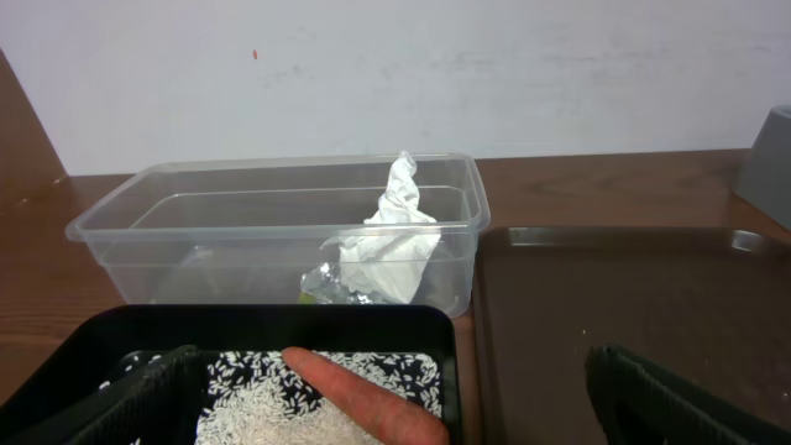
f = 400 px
Which is nearer to the fingers' tips: the paper seen at x=383, y=260 or the large brown serving tray seen at x=674, y=292?
A) the paper
B) the large brown serving tray
A

Tell me how much farther the gripper must advance to line up with the carrot seen at x=386, y=414.
A) 5 centimetres
B) 32 centimetres
C) 17 centimetres
D) 9 centimetres
D

sideways and vertical correction to aim the gripper at the carrot seen at x=386, y=414?
A) left: 1 centimetre and up: 13 centimetres
B) left: 1 centimetre and down: 13 centimetres
B

